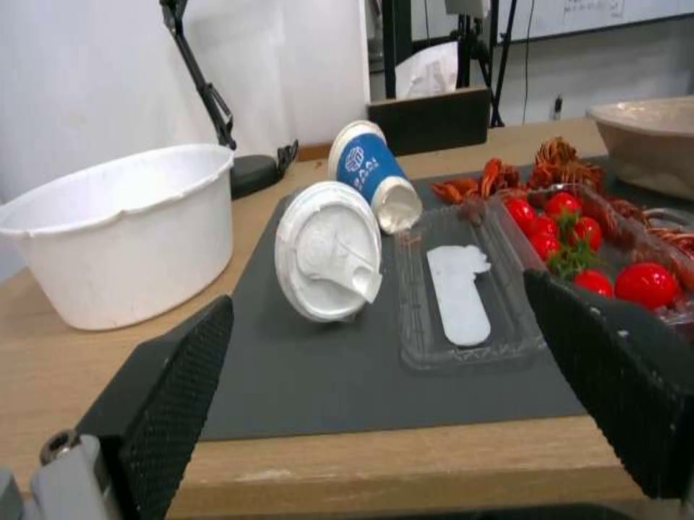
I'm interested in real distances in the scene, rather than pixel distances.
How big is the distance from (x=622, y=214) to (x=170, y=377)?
404mm

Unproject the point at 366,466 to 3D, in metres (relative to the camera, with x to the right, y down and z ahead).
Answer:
(0.012, 0.088, 0.204)

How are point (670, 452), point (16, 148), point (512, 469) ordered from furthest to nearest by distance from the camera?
point (16, 148), point (512, 469), point (670, 452)

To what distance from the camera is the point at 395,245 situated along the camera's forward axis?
390 mm

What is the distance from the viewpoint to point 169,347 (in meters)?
0.086

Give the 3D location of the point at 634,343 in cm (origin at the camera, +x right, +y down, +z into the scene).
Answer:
(6.4, 1.3, 7.8)

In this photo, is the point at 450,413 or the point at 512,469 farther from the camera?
the point at 450,413

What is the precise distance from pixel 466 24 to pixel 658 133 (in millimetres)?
1865

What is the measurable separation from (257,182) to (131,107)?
393mm

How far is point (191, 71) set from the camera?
66.4cm

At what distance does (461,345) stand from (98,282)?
12.52 inches

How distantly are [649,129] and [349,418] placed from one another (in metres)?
0.400

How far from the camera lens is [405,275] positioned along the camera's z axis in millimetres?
343

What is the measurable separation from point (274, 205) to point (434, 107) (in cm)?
33.1

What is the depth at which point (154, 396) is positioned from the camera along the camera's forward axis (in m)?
0.075

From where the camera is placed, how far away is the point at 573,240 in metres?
0.315

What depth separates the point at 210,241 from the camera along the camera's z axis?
1.243 ft

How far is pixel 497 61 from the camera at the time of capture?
2.459m

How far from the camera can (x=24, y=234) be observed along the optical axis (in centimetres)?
29.2

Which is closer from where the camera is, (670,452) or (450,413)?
(670,452)

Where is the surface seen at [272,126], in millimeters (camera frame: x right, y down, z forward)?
(-167, -232, 794)

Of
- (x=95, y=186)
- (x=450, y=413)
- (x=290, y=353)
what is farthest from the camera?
(x=95, y=186)
